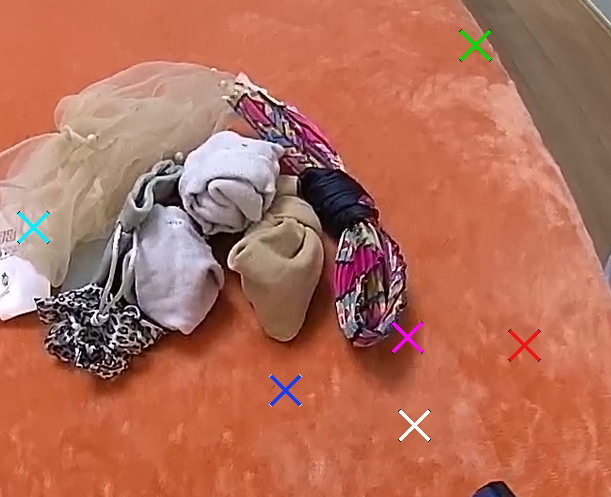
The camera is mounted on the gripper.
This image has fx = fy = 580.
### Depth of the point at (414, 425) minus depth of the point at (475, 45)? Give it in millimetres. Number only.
-257

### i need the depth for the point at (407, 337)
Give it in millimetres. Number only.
311

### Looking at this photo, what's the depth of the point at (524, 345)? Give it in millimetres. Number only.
308

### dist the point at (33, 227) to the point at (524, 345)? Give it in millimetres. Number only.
286

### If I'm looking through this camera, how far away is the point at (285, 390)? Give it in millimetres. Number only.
290

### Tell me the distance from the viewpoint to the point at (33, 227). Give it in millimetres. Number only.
304

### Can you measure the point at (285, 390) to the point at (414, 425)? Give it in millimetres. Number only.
68

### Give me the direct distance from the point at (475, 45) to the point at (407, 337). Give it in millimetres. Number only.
353

